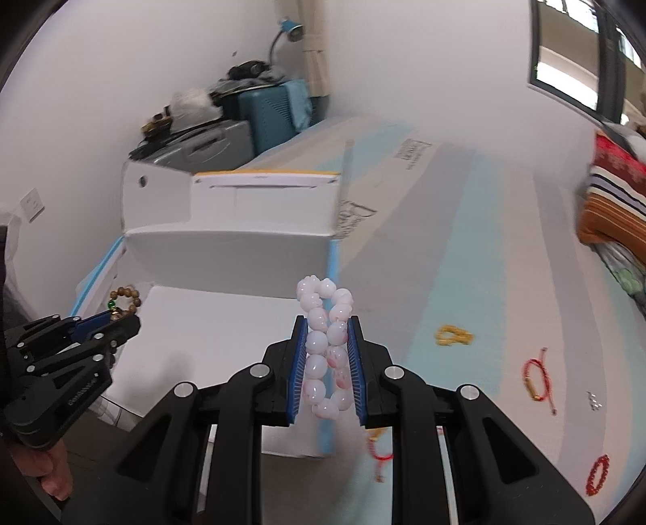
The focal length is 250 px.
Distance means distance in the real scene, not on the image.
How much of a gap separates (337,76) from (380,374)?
1.337 m

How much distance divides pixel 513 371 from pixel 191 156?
967 millimetres

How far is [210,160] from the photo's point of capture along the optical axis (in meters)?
0.741

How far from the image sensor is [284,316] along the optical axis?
0.344 m

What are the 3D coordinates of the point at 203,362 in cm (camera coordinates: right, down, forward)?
(-16.8, 13.2, 28.2)

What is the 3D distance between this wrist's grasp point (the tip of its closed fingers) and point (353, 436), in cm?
18.6

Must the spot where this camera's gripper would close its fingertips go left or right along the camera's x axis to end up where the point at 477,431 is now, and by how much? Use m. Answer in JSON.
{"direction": "right", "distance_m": 0.038}

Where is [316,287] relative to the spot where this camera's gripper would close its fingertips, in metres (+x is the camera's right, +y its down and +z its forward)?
(-0.008, -0.024, 0.004)

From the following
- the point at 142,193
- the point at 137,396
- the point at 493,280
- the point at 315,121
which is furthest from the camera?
the point at 315,121

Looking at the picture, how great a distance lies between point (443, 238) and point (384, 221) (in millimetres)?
135

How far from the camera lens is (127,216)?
0.967 feet

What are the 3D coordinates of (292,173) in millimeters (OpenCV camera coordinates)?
(-77, -190, 494)

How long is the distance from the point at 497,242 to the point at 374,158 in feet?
1.655

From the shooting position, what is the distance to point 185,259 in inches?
12.71

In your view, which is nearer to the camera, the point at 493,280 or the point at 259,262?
the point at 259,262

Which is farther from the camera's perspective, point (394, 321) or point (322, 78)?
point (322, 78)

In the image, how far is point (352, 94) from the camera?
40.62 inches

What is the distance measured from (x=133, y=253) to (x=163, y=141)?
57.9 centimetres

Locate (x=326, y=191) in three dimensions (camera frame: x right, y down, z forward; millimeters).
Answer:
(-7, -149, 499)

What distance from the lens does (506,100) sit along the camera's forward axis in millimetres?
681

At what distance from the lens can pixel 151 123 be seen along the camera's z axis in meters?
0.609

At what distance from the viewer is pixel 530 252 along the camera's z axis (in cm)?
47.0

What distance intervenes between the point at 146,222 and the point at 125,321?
28.8cm

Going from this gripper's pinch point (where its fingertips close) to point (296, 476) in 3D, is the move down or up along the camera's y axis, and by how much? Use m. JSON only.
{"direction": "down", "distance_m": 0.191}

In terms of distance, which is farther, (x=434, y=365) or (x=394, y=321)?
(x=394, y=321)

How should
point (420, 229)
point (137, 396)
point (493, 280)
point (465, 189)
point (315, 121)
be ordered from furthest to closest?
point (315, 121) > point (465, 189) > point (420, 229) > point (493, 280) > point (137, 396)

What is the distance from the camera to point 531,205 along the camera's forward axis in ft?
2.054
